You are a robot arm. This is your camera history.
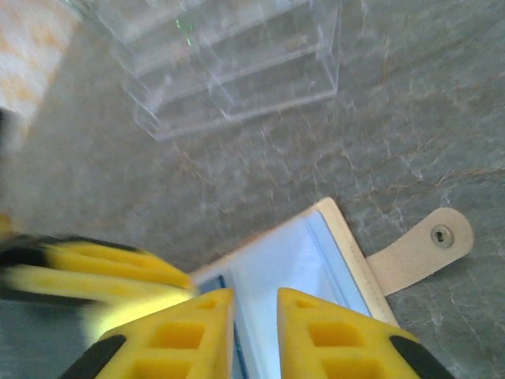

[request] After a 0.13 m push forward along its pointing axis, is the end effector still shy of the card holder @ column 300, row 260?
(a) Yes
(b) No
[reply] (b)
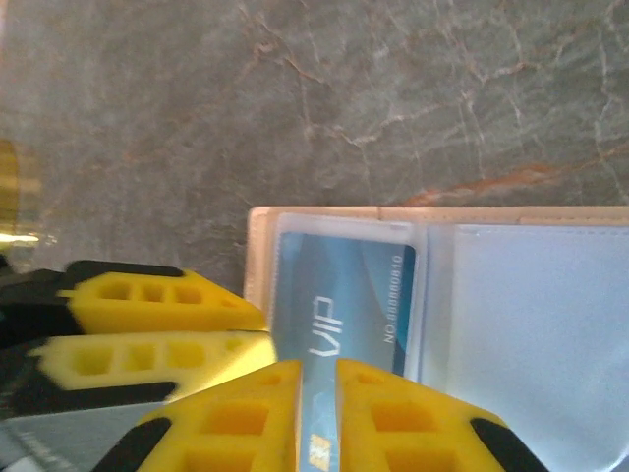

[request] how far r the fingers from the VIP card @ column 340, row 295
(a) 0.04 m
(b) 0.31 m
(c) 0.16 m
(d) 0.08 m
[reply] (a)
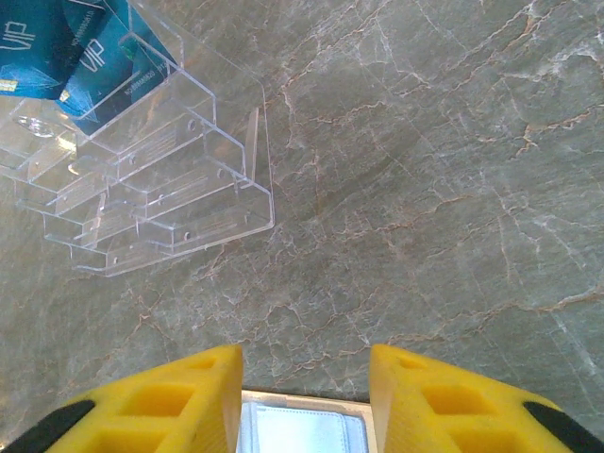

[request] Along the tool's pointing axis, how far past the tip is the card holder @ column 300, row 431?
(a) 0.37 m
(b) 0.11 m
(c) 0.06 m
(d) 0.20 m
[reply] (c)
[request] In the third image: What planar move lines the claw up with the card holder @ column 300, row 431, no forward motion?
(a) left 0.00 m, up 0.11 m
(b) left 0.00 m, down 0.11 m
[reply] (b)
